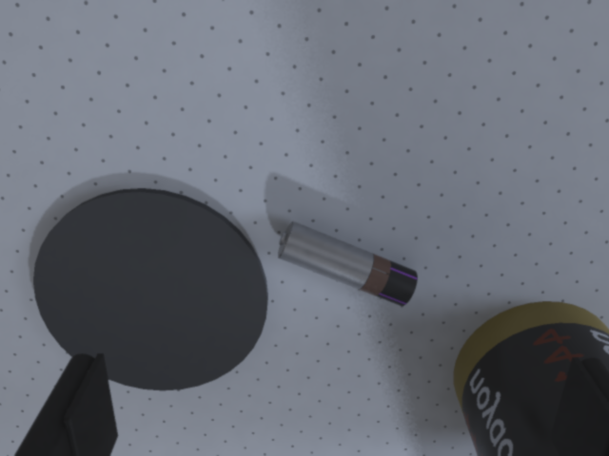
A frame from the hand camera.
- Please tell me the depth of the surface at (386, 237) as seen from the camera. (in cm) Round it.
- approximately 21 centimeters
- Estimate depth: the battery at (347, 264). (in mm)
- approximately 198 millimeters
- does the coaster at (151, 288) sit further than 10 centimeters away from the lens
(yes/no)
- yes
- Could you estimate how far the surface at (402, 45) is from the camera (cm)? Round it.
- approximately 18 centimeters
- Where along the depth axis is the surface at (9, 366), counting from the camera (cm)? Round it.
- approximately 23 centimeters
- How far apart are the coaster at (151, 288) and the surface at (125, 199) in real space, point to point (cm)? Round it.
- approximately 4 centimeters
